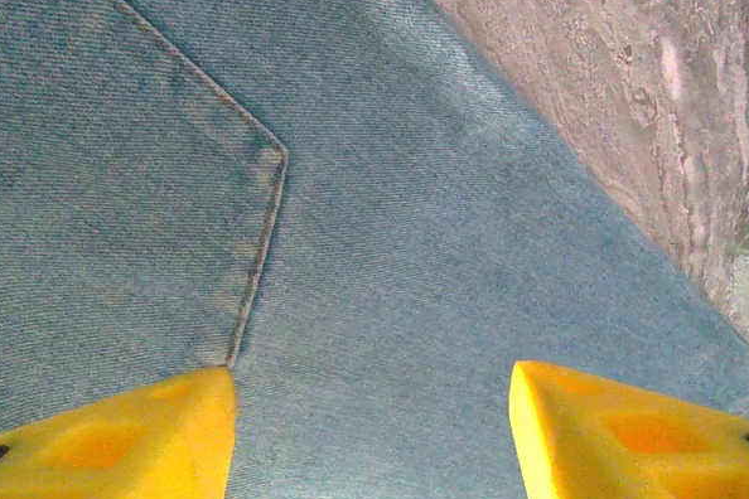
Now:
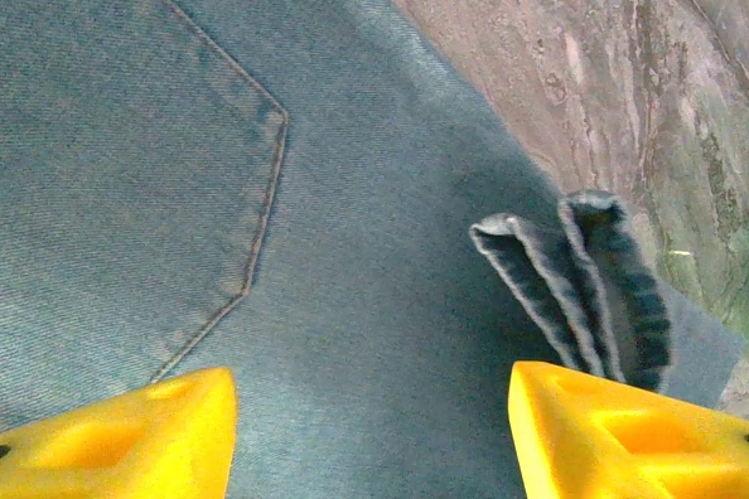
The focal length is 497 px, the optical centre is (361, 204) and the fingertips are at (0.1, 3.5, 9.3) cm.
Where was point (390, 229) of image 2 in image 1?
[419, 291]
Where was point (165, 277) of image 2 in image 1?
[133, 344]
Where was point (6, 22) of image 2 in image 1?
out of view
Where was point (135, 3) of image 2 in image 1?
[84, 13]
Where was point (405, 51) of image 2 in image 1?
[447, 70]
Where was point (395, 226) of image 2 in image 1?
[426, 287]
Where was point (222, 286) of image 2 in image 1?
[202, 356]
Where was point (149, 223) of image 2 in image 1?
[111, 281]
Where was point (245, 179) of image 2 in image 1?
[231, 231]
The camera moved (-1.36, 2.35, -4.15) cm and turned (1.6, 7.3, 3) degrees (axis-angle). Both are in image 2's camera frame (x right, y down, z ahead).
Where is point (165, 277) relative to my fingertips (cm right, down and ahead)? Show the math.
Same point in image 1: (133, 344)
Lens distortion: small
Corrected for the turn = (133, 344) rotated by (-1.6, -7.3, -3) degrees = (58, 384)
Parallax in x = 58 − 165 = -107 px
Pixels from centre = 58 − 361 = -303 px
Depth = (focal length × move right − pixels from centre × move ahead) ÷ parallax = (497 × (-1.36) − (-303) × (-4.15)) ÷ (-107) = (-675.92 − 1257.45) ÷ (-107) = -1933.37 ÷ (-107) = 18.1 cm
Right of the camera = (x − centre x) × depth ÷ focal length = (165 − 361) × 18.1 ÷ 497 = -7.1 cm
Down from the camera = (y − centre y) × depth ÷ focal length = (277 − 204) × 18.1 ÷ 497 = 2.7 cm
Offset = (right, down, depth) − fingertips = (-7.1, 2.7, 18.1) − (0.1, 3.5, 9.3) = (-7.2, -0.8, 8.8) cm
Between the fingers? no
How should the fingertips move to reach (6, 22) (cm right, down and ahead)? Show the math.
Same point in image 1: out of view, so can't triangulate
Depth by eye ≈ 13.7 cm
Right of the camera = (x − centre x) × depth ÷ focal length = (6 − 361) × 13.7 ÷ 497 = -9.8 cm
Down from the camera = (y − centre y) × depth ÷ focal length = (22 − 204) × 13.7 ÷ 497 = -5.0 cm
Offset = (right, down, depth) − fingertips = (-9.8, -5.0, 13.7) − (0.1, 3.5, 9.3) = (-9.9, -8.5, 4.4) cm
Between the fingers? no
